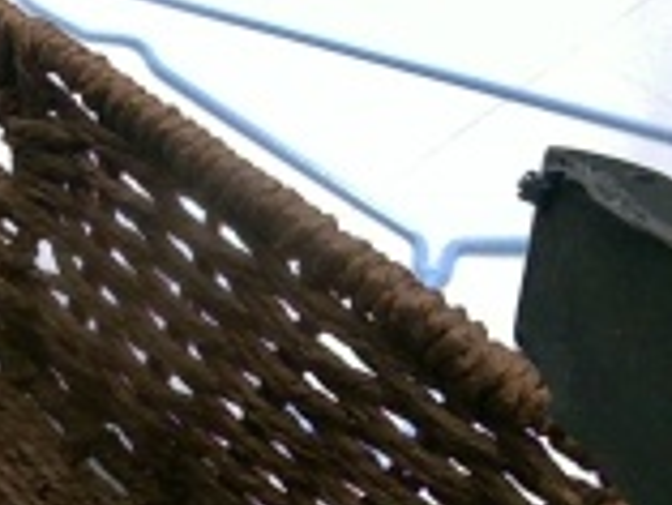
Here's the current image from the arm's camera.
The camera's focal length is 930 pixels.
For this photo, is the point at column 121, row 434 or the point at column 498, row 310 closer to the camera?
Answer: the point at column 121, row 434
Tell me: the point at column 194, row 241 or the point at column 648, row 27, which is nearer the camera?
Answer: the point at column 194, row 241
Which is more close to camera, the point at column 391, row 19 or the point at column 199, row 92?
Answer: the point at column 199, row 92
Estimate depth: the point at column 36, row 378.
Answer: 24.9 centimetres
